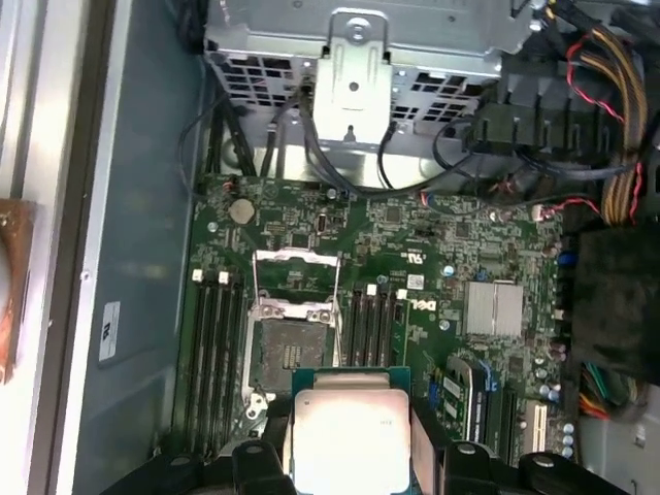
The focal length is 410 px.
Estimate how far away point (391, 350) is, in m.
0.325
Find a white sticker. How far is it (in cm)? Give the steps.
Pixel: (110, 311)
Opposite edges: (106, 359), (112, 302)
Size in pixels = √((112 - 106)² + (359 - 302)²) = 57 px
Actual size ≈ 3.1 cm
Depth = focal length · actual size / size in pixels = 410 · 3.1 / 57 = 22.3 cm
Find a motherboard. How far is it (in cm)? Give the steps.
Pixel: (310, 275)
Opposite edges: (184, 314), (554, 329)
Size in pixels = √((554 - 184)² + (329 - 314)²) = 370 px
Actual size ≈ 30.1 cm
Depth = focal length · actual size / size in pixels = 410 · 30.1 / 370 = 33.4 cm
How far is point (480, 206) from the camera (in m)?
0.339
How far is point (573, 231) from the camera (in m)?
0.325
